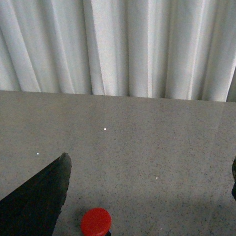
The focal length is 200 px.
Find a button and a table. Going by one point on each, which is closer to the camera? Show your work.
Button: pixel (96, 222), depth ≈ 24.0 cm
Table: pixel (172, 147), depth ≈ 47.7 cm
Compare the depths: 24.0 < 47.7
Closer to the camera: button
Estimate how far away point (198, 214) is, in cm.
32.7
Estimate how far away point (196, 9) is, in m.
0.527
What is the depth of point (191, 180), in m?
0.388
